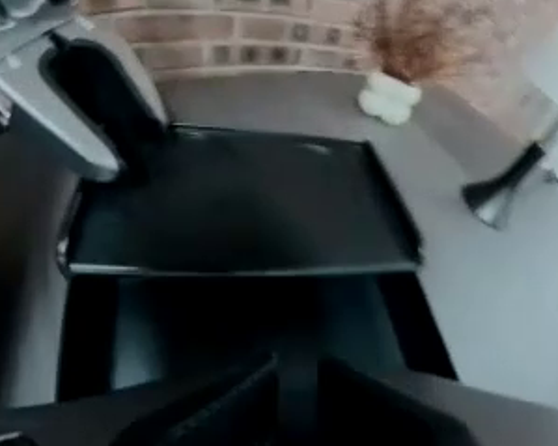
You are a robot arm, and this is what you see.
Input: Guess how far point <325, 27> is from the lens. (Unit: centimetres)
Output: approximately 59.4 centimetres
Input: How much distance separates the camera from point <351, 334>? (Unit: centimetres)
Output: approximately 22.9 centimetres
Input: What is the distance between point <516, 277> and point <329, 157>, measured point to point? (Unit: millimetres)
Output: approximately 322 millimetres
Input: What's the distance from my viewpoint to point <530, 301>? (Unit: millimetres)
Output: approximately 295 millimetres
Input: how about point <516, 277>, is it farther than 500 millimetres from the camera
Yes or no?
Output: no
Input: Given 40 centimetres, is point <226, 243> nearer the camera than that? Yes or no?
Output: yes
